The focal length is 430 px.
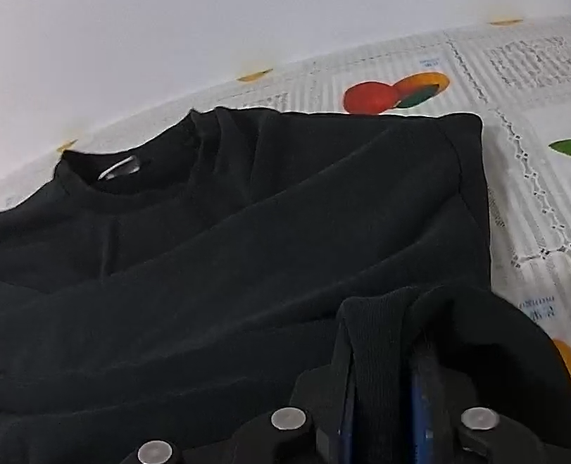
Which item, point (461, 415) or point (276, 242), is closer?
point (461, 415)

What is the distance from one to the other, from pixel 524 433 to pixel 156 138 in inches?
13.87

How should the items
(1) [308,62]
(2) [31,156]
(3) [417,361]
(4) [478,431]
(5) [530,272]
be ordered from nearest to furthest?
(4) [478,431]
(3) [417,361]
(5) [530,272]
(1) [308,62]
(2) [31,156]

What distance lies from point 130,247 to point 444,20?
349 millimetres

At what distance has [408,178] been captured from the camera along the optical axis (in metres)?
0.21

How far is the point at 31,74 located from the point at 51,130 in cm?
7.3

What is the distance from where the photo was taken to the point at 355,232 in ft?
0.69

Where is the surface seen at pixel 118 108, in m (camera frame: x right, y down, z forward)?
(-0.192, -0.132, 0.448)

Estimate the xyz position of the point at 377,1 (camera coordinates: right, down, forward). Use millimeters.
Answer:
(79, -222, 369)

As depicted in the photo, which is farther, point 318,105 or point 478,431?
point 318,105

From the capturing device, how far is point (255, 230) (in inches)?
9.20

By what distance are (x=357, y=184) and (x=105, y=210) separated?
0.20 m

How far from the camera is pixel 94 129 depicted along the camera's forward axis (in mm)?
462

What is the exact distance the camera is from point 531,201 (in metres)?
0.20

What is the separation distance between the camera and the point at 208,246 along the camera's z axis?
24.0cm

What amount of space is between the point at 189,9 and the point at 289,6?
3.87 inches

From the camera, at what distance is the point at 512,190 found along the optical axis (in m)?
0.21

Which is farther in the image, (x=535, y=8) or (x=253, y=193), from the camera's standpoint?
(x=535, y=8)

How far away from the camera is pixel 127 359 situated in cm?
20.7

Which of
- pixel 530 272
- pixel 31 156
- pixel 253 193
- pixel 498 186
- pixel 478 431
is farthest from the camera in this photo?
pixel 31 156

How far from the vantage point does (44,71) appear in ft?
1.36

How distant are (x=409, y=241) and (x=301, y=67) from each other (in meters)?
0.27

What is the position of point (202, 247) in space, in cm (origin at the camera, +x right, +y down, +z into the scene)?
(-4.7, 0.9, 24.2)
